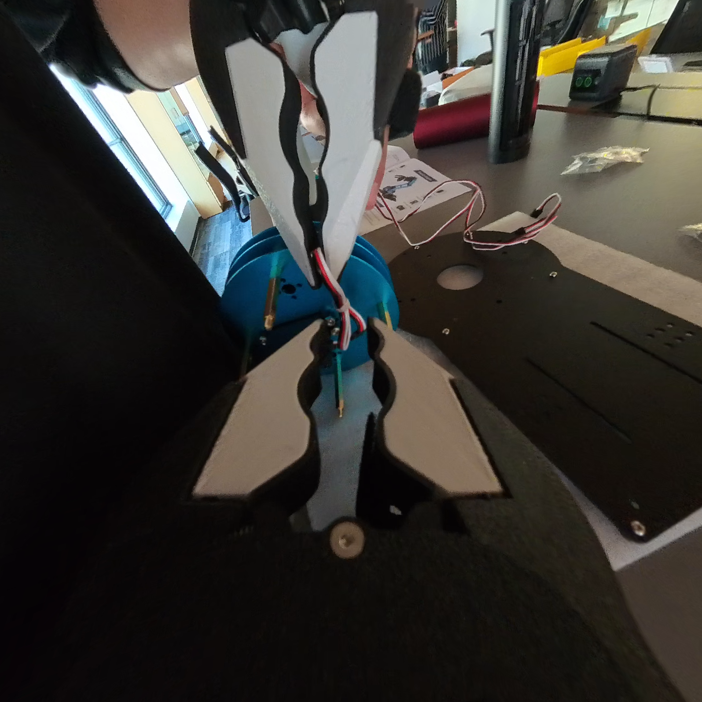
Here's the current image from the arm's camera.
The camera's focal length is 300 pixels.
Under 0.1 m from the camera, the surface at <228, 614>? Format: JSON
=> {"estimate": true}
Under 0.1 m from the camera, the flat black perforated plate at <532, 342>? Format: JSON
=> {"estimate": false}
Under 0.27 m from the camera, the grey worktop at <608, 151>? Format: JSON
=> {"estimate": false}
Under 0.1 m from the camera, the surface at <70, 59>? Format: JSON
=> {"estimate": false}
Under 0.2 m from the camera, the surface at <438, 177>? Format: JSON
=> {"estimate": false}
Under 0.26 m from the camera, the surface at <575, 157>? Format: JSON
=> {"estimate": false}
